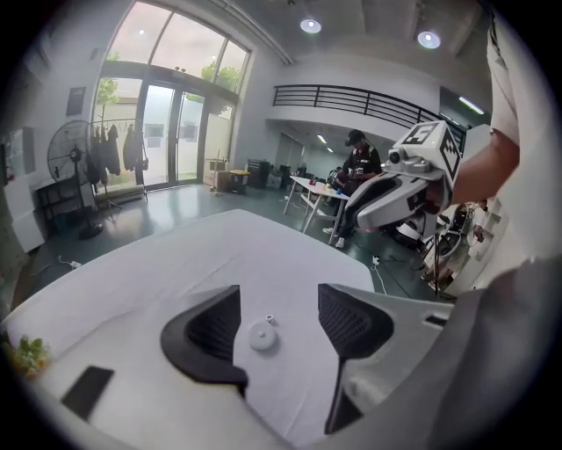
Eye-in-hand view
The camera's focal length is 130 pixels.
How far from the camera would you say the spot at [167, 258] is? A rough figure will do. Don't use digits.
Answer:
one foot
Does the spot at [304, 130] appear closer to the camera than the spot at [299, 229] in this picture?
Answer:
nope
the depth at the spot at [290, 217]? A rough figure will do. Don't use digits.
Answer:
nine feet
